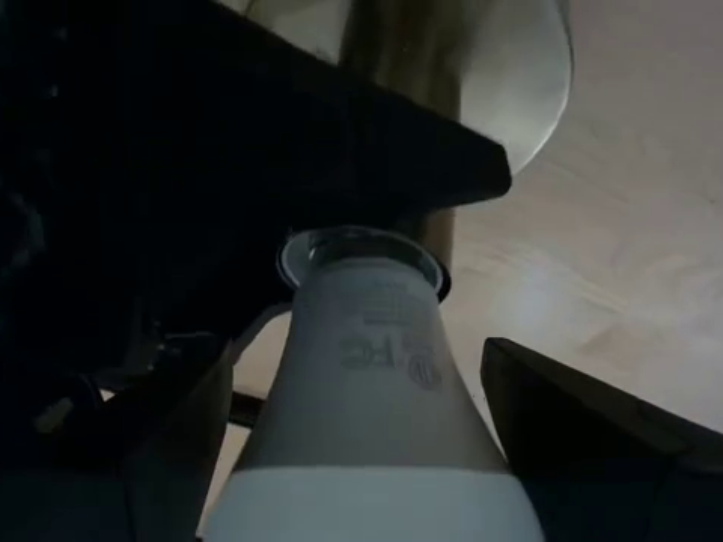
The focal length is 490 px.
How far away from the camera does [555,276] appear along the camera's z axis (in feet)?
0.734

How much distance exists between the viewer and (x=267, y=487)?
0.068 m

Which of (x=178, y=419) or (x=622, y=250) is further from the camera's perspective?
(x=622, y=250)

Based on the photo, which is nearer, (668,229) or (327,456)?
(327,456)

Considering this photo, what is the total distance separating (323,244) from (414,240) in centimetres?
1.9

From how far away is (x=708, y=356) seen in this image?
245mm

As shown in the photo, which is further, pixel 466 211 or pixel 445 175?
pixel 466 211

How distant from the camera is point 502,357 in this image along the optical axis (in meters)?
0.105

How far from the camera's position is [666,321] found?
233 millimetres

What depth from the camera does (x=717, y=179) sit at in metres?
0.177

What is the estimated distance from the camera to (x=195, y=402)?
77 millimetres

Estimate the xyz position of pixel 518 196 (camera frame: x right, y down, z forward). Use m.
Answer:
(0.061, -0.029, 0.195)

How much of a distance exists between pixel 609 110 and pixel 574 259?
6.9 centimetres

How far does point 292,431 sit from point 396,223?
1.87 inches

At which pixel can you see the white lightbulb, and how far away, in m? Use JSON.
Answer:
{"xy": [365, 395], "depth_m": 0.073}

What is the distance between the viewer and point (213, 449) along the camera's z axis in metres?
0.088

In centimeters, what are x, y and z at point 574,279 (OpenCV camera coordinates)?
(9.3, 0.4, 22.2)

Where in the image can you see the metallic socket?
[305, 256]

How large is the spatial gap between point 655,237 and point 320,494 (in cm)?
18.4
